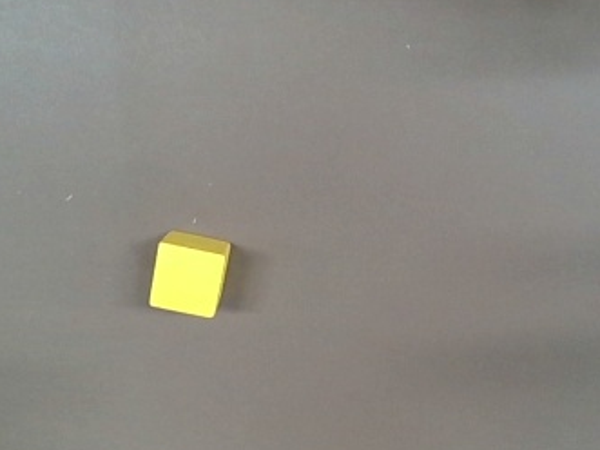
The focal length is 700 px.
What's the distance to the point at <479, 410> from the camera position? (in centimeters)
around 58.6 cm
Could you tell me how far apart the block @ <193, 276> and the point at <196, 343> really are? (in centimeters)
around 8.6 cm
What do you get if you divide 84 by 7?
84 divided by 7 is 12.
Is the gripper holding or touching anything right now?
No, nothing that can be seen.
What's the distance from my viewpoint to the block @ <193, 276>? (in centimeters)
around 51.5 cm
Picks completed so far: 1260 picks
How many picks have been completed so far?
1260 picks
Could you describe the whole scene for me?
The camera looks down on a plain, dull grey-brown surface with a few tiny pale specks on it. A bright yellow block rests to the left of and below the centre, with soft shadows beside it. The rest of the surface is mostly empty.
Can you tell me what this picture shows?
A single yellow block sits on a plain grey-brown surface.
